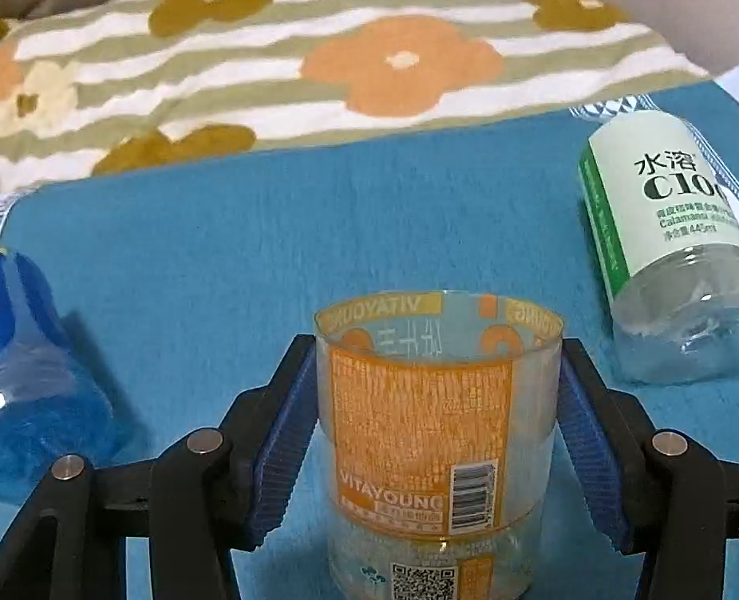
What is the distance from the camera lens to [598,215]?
185 mm

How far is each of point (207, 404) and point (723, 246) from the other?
0.201 meters

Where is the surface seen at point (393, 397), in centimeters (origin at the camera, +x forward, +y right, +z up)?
(8.7, 0.4, -1.8)

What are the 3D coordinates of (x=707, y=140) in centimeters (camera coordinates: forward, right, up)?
(25.8, 22.5, 10.1)

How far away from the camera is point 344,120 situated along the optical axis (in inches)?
22.62

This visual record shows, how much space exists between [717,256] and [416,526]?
0.132m

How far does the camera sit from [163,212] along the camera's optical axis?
247 millimetres

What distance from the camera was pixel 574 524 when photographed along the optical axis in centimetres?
14.8

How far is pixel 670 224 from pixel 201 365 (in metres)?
0.190

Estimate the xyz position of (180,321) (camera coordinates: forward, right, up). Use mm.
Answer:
(208, -84, -11)

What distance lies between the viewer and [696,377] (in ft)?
0.556

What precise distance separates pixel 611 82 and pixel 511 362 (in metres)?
0.648

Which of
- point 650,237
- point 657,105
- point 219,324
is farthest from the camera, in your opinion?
point 657,105

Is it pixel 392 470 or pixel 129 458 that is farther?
pixel 129 458

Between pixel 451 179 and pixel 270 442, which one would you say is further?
pixel 451 179

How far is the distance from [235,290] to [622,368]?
6.58 inches

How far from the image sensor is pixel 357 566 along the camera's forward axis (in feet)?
0.336

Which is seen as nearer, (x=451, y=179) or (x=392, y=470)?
(x=392, y=470)

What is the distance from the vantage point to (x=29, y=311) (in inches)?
6.06

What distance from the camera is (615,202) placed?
0.172 m

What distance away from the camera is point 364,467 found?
94 mm

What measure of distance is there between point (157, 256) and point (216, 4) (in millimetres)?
772

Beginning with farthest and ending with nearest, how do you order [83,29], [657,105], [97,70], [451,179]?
1. [83,29]
2. [97,70]
3. [657,105]
4. [451,179]
